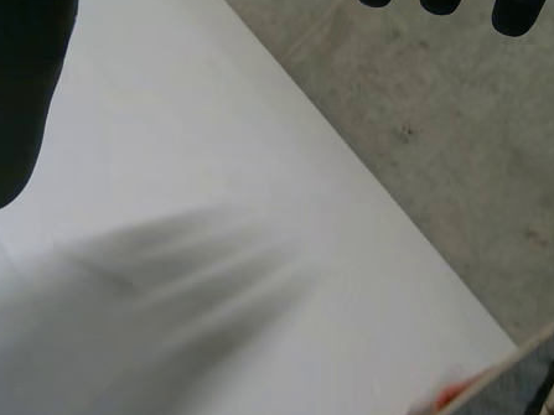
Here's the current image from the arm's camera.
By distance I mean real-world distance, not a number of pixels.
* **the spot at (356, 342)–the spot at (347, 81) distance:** 40.6 cm
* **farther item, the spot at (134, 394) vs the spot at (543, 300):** the spot at (543, 300)
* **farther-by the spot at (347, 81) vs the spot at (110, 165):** 35.4 cm
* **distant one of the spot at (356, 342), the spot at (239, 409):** the spot at (356, 342)
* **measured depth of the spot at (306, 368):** 28.5 cm
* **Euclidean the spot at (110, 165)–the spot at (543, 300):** 49.5 cm
